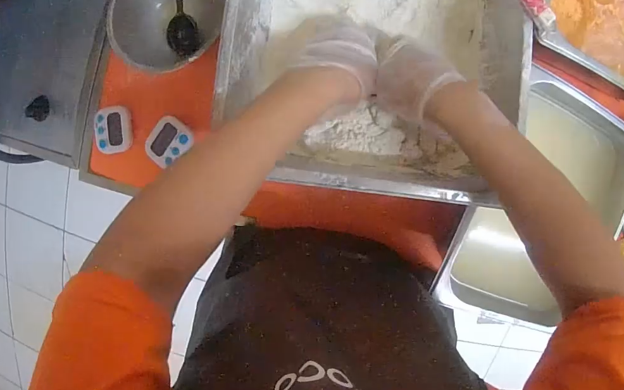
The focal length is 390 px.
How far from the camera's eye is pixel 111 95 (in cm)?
51.2

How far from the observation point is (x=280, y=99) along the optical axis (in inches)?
12.52

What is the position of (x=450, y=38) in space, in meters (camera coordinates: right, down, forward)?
(0.194, -0.219, 0.492)

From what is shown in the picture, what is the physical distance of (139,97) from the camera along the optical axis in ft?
1.712

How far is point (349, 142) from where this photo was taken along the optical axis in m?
0.465

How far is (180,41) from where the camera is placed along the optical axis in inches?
19.04

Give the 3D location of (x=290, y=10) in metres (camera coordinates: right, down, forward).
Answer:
(-0.029, -0.246, 0.479)

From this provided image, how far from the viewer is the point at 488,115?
33.3cm

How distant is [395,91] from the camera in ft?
1.280

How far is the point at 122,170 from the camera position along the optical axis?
51.7cm

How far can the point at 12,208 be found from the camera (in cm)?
145.7
